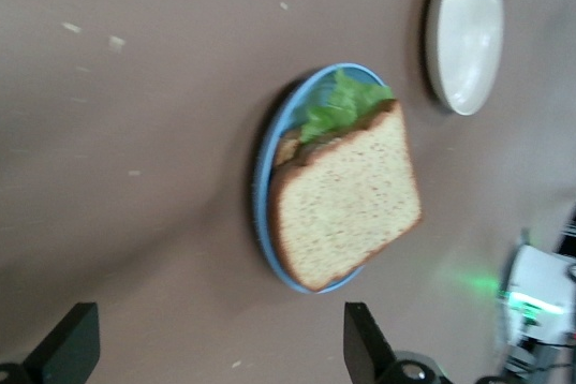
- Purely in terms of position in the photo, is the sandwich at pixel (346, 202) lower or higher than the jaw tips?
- In the photo, the sandwich at pixel (346, 202) appears higher than the jaw tips.
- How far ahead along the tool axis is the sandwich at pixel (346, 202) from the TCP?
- 16 cm in the pointing direction.
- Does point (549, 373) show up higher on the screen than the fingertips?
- No.
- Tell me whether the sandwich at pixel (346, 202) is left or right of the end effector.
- It's right for the sandwich at pixel (346, 202).
